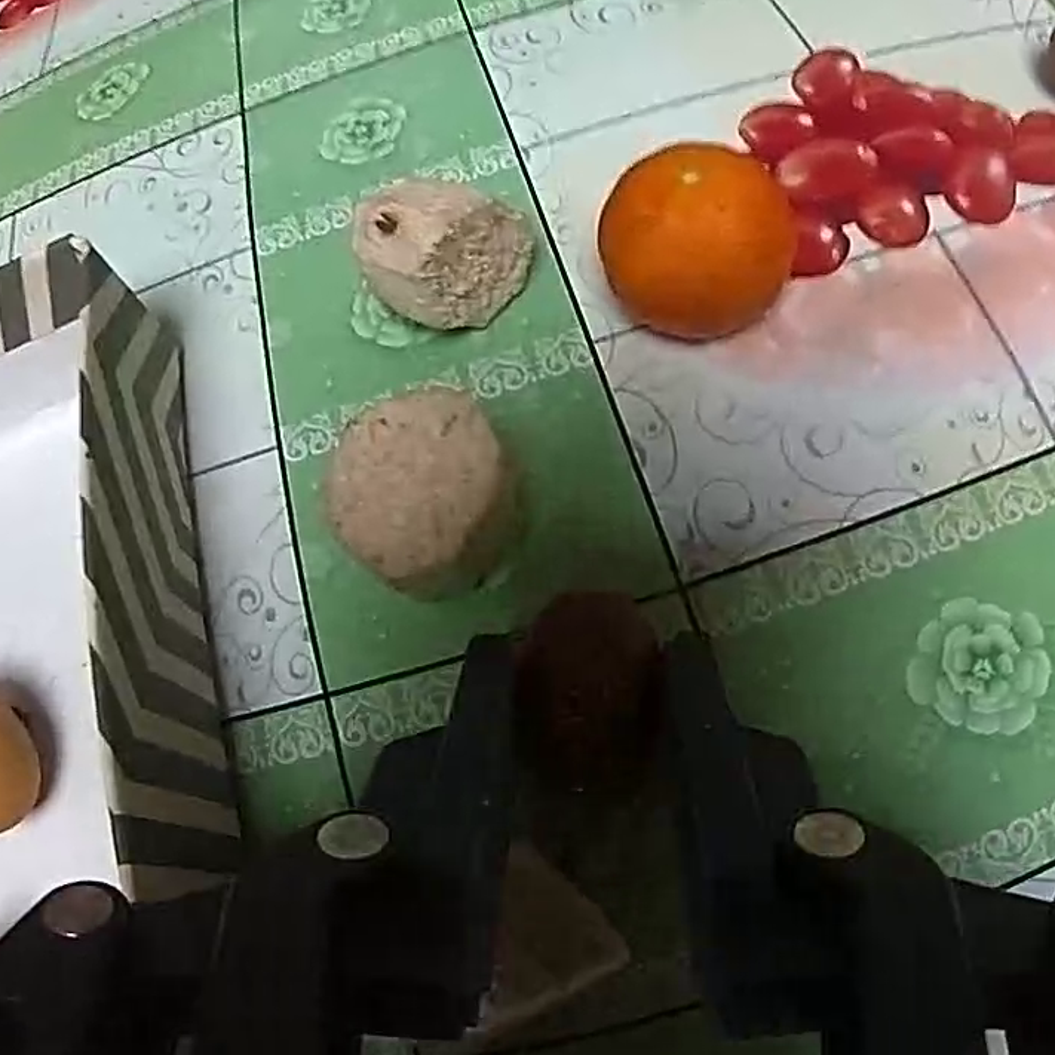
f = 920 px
Using the wrist camera's axes, express the position of the dark red fruit at (591, 689) relative to the big orange at (699, 241) as left/right, up/down and forward/back distances. I need it in cm. Use signs: + is right and up and forward.

[-1.6, -6.2, -2.0]

In the wrist camera image, does the big orange at (699, 241) need to be moved right or left to be at the striped tray at (143, 493)?

left

Which vertical direction in the image is the big orange at (699, 241) from the striped tray at (143, 493)? Answer up or down.

up

Is the width of the big orange at (699, 241) larger than 5 cm? (yes/no)

no

